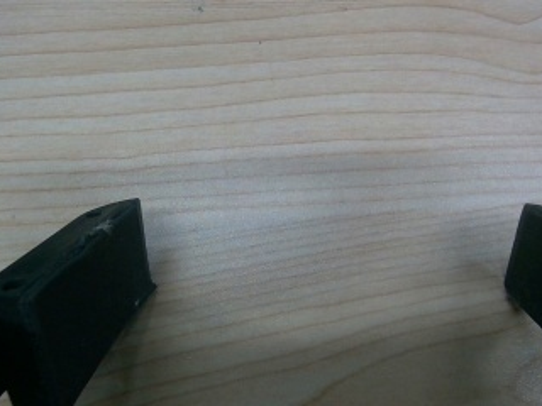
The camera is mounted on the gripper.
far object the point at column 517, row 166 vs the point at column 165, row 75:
point at column 165, row 75
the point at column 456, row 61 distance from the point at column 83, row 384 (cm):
13.8
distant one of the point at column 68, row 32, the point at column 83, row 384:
point at column 68, row 32
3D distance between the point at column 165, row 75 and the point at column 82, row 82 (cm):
2.8
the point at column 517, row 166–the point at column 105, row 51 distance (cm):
13.9
